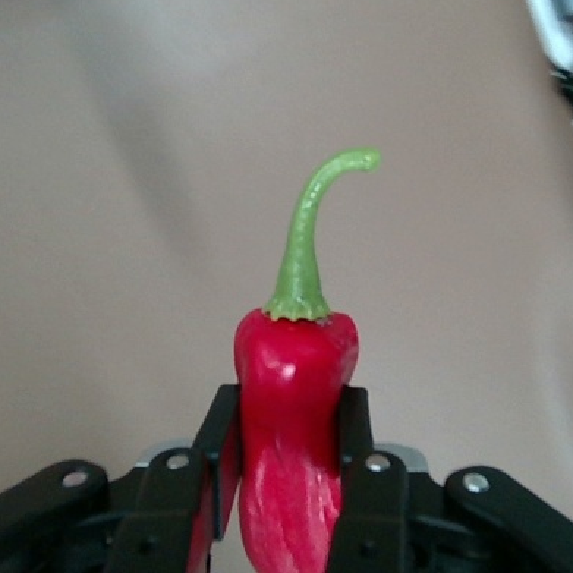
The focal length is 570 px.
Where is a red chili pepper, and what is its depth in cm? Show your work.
Location: (295, 346)
Edge pixels: (235, 352), (353, 365)
Apparent size = sqrt((353 - 235)^2 + (365 - 352)^2) = 119 px
Physical size: about 3.2 cm
Distance from the camera = focal length * physical size / apparent size = 570 * 3.2 / 119 = 15.3 cm
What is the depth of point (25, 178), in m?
0.45
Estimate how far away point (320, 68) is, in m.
0.49
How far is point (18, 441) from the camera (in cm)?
45.3
